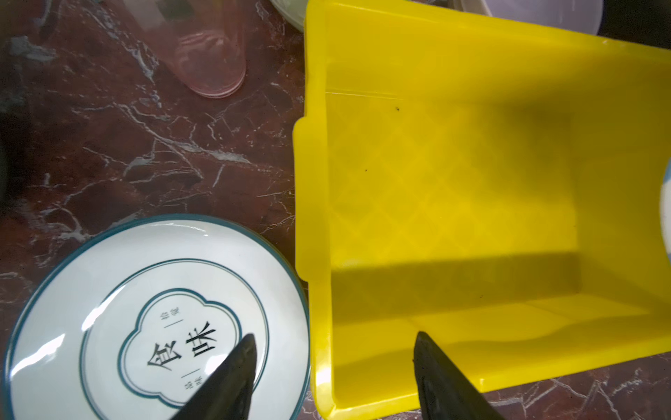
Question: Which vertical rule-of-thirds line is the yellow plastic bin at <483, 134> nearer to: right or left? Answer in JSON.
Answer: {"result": "right"}

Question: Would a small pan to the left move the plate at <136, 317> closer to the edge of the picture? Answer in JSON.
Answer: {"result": "no"}

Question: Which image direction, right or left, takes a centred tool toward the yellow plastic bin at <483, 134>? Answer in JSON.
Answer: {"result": "right"}

